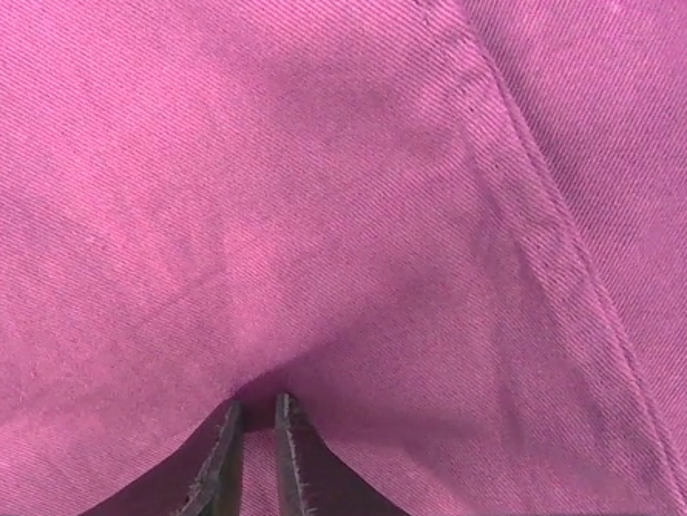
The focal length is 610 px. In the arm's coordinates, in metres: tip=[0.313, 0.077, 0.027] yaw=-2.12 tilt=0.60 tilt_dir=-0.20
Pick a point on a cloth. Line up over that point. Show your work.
Cloth: at (170, 190)
Spot straight below the gripper: (259, 412)
Error right in the picture ≈ -0.017 m
Error up in the picture ≈ 0.053 m
Picture right, in the arm's axes = (cos(yaw), sin(yaw)) = (cos(-2.12), sin(-2.12)) = (-0.522, -0.853)
Picture up, in the arm's axes = (-sin(yaw), cos(yaw)) = (0.853, -0.522)
Move = error right * picture right + error up * picture up = -0.017 * (-0.522, -0.853) + 0.053 * (0.853, -0.522) = (0.054, -0.013) m
New position = tip + move = (0.313, 0.077) + (0.054, -0.013) = (0.367, 0.064) m
Distance to move = sqrt(0.054^2 + (-0.013)^2) = 0.056 m
Lined up before the move (within 0.02 m)? 0.056 >= 0.02, so no
